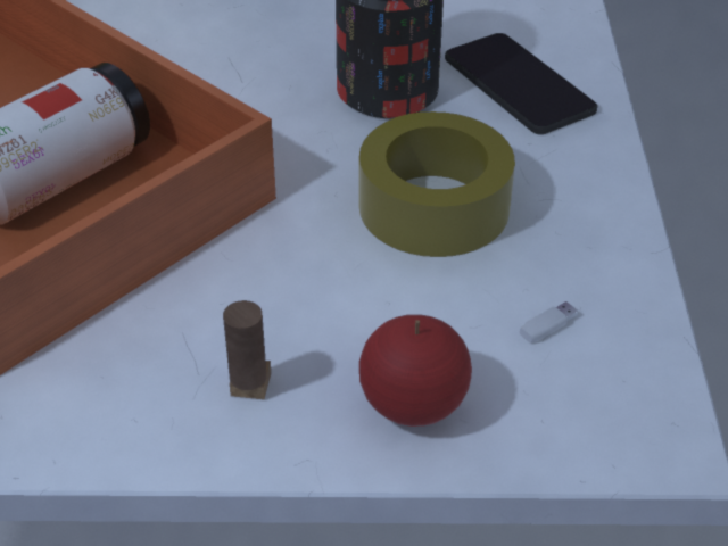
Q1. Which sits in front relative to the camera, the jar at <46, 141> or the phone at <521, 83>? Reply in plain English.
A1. Out of the jar at <46, 141> and the phone at <521, 83>, closest to the camera is the jar.

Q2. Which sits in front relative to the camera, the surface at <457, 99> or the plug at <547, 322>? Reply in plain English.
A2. Out of the surface at <457, 99> and the plug at <547, 322>, closest to the camera is the plug at <547, 322>.

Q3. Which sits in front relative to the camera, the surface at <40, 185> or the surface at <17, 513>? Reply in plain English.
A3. Out of the surface at <40, 185> and the surface at <17, 513>, closest to the camera is the surface at <17, 513>.

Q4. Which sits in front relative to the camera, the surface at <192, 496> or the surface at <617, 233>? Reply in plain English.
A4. Out of the surface at <192, 496> and the surface at <617, 233>, closest to the camera is the surface at <192, 496>.

